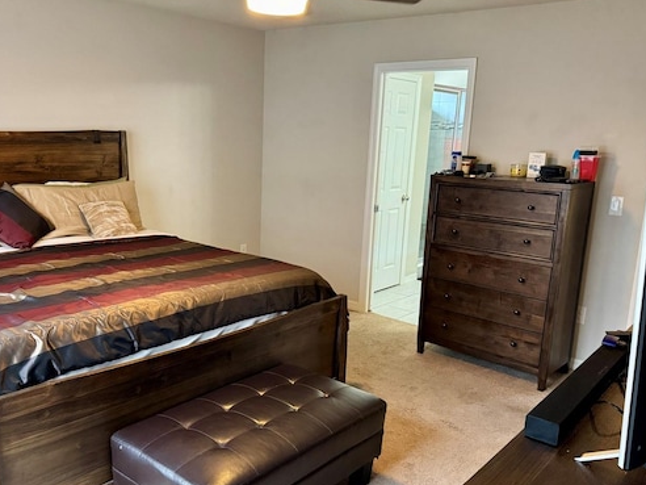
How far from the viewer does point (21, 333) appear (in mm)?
1917

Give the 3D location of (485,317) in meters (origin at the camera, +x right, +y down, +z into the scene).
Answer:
(1.06, 0.50, 3.84)

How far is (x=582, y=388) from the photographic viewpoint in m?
1.49

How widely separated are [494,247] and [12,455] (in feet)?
9.63

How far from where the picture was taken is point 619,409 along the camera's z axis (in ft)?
4.85

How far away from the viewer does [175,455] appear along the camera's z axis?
191 centimetres

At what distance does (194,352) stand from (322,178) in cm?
302

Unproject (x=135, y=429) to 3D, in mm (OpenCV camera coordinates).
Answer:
(-698, 696, 2078)

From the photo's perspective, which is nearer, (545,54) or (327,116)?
(545,54)

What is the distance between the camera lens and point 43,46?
12.2 feet

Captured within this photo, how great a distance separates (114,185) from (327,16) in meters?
2.08

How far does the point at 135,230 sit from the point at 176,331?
1.62 meters

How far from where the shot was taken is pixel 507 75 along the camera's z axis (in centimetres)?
408

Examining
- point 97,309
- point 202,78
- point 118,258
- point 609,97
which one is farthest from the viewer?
point 202,78

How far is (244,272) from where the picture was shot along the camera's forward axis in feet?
9.52

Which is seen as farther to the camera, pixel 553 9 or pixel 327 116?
pixel 327 116

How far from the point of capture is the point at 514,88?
13.3 feet

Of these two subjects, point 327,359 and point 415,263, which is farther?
point 415,263

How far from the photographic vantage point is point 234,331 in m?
2.56

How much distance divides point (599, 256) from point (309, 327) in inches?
83.0

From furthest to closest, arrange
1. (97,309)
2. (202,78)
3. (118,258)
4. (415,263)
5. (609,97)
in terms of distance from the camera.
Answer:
(415,263), (202,78), (609,97), (118,258), (97,309)

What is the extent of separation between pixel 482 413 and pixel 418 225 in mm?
3002

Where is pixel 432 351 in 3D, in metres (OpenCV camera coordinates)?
(0.80, 0.80, 4.22)
